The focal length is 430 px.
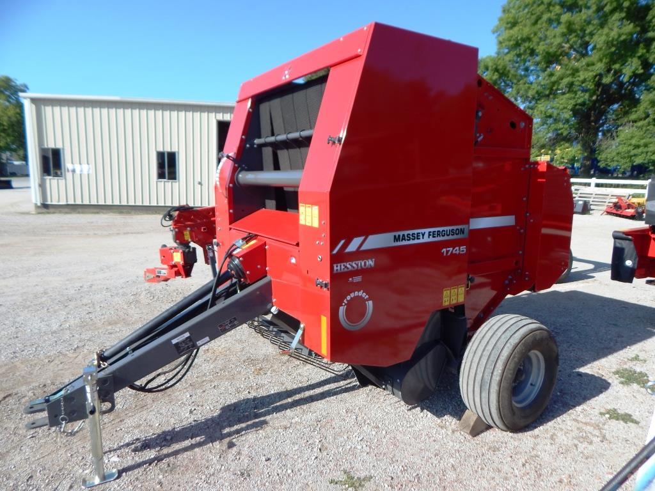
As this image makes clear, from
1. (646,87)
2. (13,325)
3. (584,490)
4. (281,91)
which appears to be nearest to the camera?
(584,490)

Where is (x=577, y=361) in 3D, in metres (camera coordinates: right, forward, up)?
(2.28, 3.93, -1.06)

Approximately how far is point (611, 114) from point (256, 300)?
2587 centimetres

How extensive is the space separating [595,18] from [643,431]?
24635 mm

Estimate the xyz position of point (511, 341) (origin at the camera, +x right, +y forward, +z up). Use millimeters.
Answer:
(1146, 2686, -596)

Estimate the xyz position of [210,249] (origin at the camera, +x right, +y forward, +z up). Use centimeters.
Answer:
(-121, 447, -4)

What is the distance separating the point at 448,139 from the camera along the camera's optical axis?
2.58 metres

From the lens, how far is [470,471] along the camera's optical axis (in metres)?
2.47

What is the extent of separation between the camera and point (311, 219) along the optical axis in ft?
7.54

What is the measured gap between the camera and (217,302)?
9.77 ft

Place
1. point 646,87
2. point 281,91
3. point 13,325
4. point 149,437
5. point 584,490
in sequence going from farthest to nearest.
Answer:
1. point 646,87
2. point 13,325
3. point 281,91
4. point 149,437
5. point 584,490

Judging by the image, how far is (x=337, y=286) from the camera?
2.27 m

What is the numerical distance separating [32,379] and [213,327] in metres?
2.00

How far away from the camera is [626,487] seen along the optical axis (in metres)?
2.37

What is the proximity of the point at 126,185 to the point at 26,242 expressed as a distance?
18.5 ft

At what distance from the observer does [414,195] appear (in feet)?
8.12

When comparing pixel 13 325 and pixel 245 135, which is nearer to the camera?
pixel 245 135

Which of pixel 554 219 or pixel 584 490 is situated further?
pixel 554 219

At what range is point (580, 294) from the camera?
243 inches

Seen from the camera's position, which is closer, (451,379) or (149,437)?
(149,437)

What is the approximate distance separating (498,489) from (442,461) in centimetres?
33

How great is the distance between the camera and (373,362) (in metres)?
2.52

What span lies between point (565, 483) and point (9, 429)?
11.3ft
